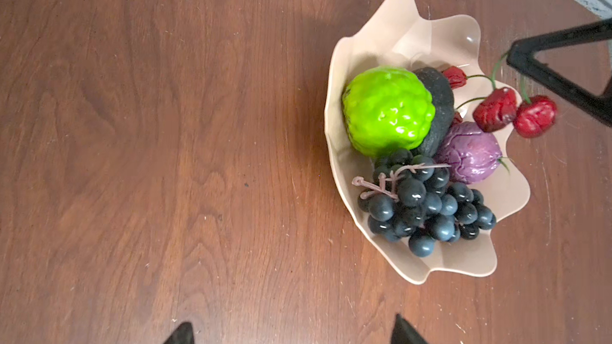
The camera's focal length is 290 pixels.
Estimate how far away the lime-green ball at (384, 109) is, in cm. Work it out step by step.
Physical span ≈ 7.4 cm
Opposite edges: (345, 119), (431, 99)
Span in the image = sqrt((431 - 345)^2 + (119 - 99)^2) = 88 px
Distance from the camera = focal length * physical span / span in the image = 290 * 7.4 / 88 = 24.4 cm
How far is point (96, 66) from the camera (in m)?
0.222
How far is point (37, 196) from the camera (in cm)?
19.9
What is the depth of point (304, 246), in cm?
27.1
